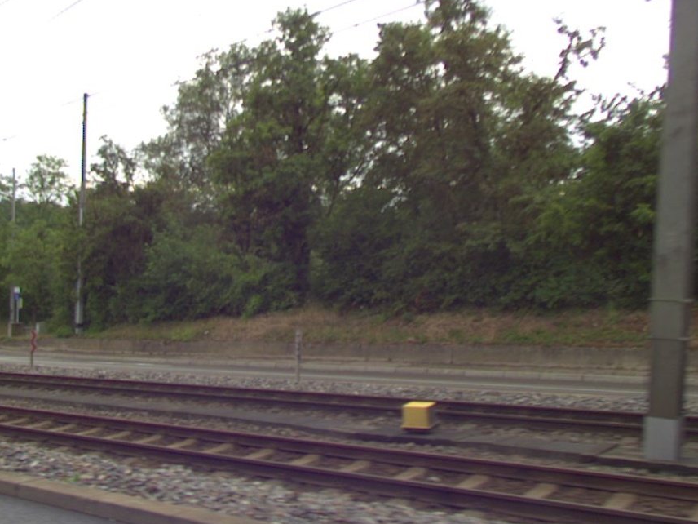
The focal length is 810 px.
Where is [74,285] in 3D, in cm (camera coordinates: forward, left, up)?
(3829, 1339, -106)

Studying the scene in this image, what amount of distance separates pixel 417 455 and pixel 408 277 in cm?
1804

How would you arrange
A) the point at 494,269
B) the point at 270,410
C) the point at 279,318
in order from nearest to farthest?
the point at 270,410 → the point at 494,269 → the point at 279,318

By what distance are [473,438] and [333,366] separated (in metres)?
15.8

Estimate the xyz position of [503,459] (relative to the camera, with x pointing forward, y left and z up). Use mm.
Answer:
(8924, -1625, -2061)

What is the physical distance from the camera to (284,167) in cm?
3204

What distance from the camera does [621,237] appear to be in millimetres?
22743

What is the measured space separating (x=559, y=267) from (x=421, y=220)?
617 centimetres

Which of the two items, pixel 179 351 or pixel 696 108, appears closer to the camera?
pixel 696 108

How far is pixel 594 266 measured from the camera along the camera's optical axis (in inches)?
927

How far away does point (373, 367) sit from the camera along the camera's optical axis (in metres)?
24.9

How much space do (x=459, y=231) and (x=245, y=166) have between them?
368 inches

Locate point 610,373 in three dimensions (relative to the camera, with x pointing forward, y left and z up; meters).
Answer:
(20.94, -6.31, -2.69)

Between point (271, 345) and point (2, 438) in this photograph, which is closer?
point (2, 438)

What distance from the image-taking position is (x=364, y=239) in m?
28.0

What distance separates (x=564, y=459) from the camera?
8746mm

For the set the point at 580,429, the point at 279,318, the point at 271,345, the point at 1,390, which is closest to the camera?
the point at 580,429

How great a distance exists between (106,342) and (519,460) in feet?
96.3

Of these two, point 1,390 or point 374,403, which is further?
point 1,390

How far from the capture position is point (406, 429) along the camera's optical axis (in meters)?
9.97

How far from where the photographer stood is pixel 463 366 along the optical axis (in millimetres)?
23846

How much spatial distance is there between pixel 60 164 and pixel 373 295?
153 ft

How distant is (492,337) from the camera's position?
959 inches
